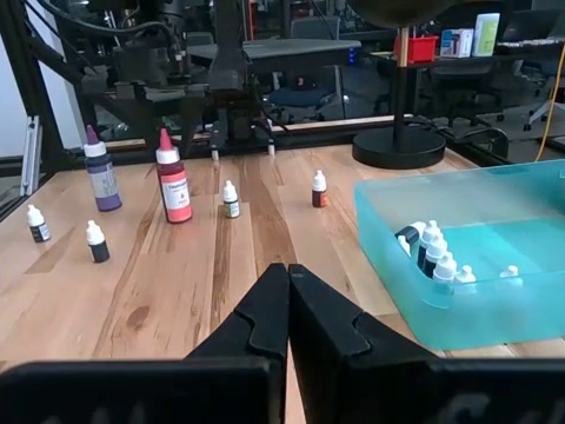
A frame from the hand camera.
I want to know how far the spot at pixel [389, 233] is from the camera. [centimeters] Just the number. 33.3
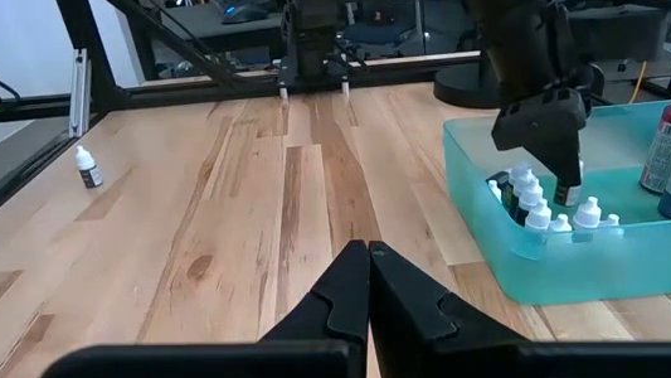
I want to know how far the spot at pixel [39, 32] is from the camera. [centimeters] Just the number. 231.3
